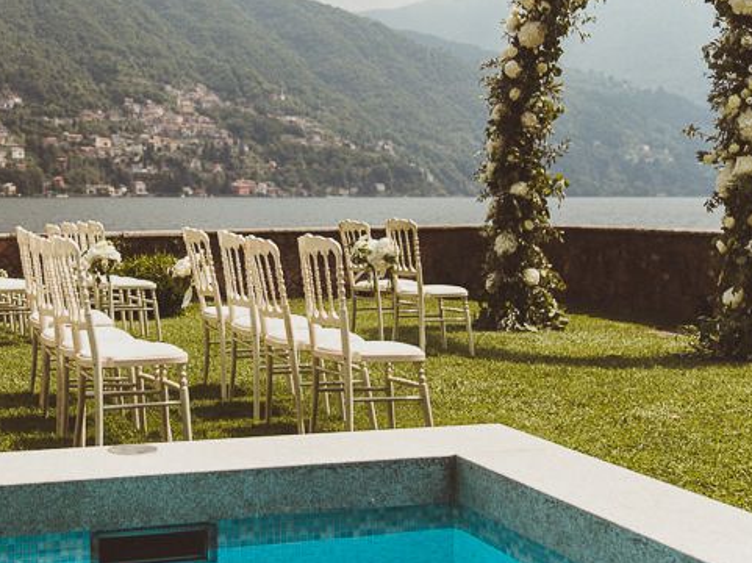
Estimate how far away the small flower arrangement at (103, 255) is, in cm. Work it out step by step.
Opposite edges: (83, 256), (122, 256)
Physical span ≈ 21.9 cm
Span in pixels = 122 - 83 = 39 px
Focal length ≈ 1250 px
Distance = focal length × physical span / span in pixels = 1250 × 21.9 / 39 = 701.9 cm
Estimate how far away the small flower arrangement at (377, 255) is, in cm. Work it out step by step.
Opposite edges: (350, 255), (399, 255)
Physical span ≈ 31.6 cm
Span in pixels = 399 - 350 = 49 px
Distance = focal length × physical span / span in pixels = 1250 × 31.6 / 49 = 806.1 cm
